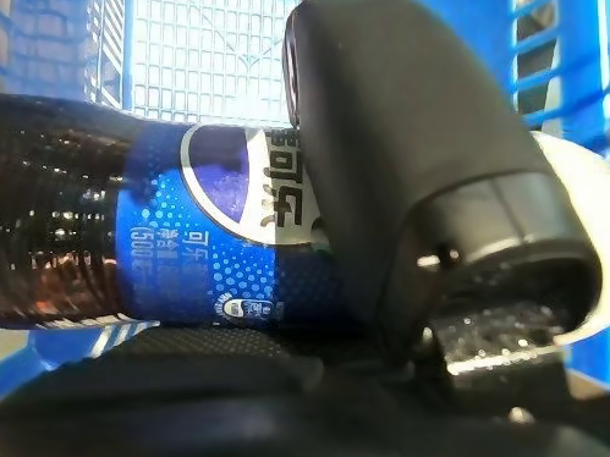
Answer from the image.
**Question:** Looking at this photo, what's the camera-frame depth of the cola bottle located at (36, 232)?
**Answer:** ~75 mm

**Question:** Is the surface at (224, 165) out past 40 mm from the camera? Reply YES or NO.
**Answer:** YES

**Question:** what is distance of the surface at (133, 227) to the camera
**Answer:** ~77 mm

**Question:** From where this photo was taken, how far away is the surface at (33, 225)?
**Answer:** ~75 mm

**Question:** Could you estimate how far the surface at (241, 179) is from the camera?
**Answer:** ~80 mm

